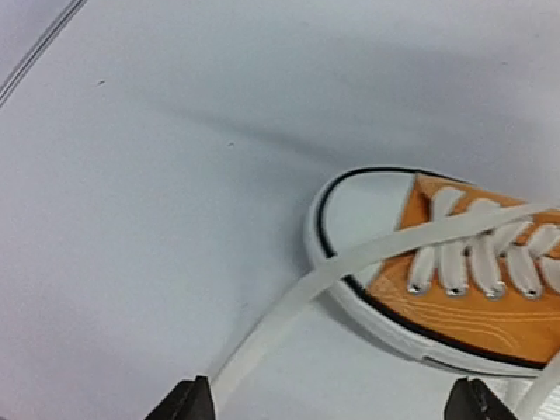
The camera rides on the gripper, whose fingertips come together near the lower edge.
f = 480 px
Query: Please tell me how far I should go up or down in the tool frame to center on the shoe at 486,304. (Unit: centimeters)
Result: 5.4 down
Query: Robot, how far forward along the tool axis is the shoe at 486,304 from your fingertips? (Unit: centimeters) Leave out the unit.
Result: 8.7
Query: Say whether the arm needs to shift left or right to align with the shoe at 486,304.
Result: right
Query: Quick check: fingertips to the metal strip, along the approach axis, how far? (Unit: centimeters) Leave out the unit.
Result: 30.3
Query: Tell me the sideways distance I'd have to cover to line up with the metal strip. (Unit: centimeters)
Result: 30.1 to the left
